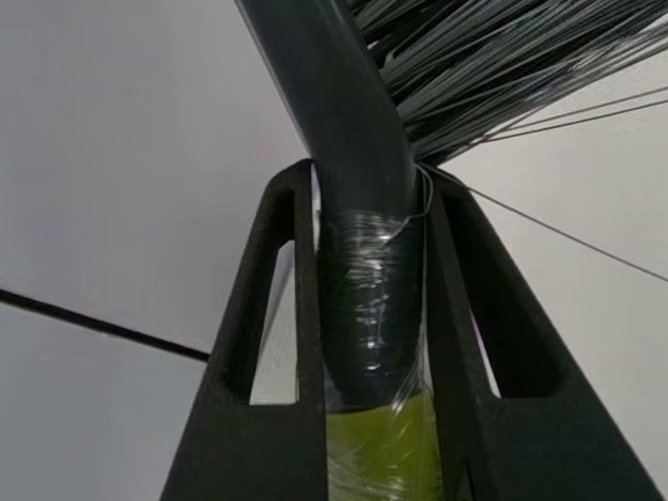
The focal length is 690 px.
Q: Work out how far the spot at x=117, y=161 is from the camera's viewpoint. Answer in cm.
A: 28.0 cm.
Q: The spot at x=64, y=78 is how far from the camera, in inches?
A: 10.9 in.
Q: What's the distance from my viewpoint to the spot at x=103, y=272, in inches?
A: 11.1 in.
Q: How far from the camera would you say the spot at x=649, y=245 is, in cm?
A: 29.0 cm.
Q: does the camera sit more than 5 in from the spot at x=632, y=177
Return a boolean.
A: True
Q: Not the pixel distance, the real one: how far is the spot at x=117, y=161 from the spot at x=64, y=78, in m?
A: 0.040 m.
